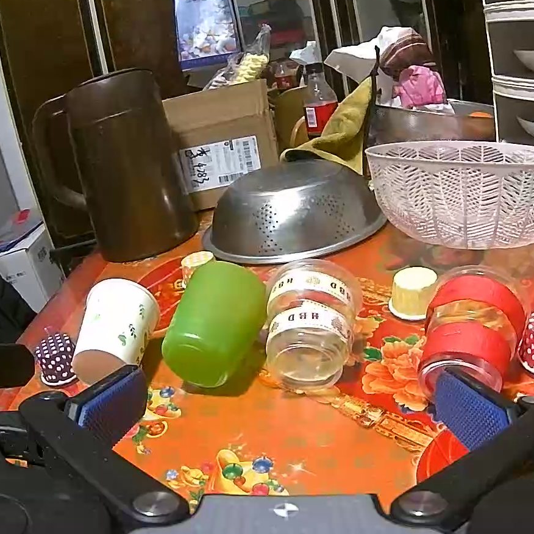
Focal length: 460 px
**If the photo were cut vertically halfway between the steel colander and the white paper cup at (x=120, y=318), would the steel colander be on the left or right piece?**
right

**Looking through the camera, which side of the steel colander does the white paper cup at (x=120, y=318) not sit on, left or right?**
right

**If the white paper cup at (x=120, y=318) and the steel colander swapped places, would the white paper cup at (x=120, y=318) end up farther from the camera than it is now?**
yes

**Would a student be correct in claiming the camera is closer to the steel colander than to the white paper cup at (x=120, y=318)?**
no

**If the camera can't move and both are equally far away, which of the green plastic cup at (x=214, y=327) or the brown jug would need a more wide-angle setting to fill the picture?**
the brown jug

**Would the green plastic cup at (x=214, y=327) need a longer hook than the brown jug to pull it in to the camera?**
no

